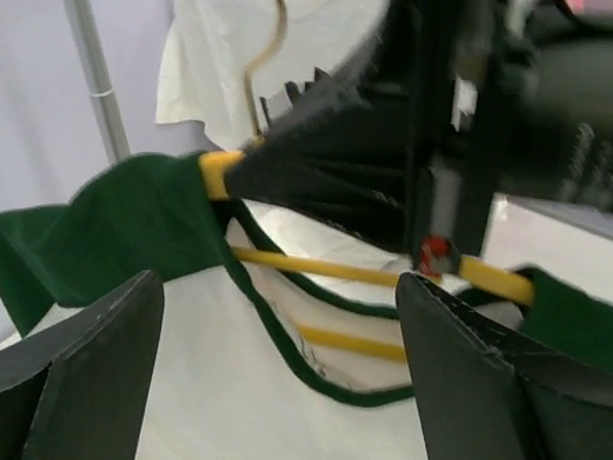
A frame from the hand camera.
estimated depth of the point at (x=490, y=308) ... 22.5 cm
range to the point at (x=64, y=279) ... 28.4 cm
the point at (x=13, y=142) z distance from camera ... 64.1 cm
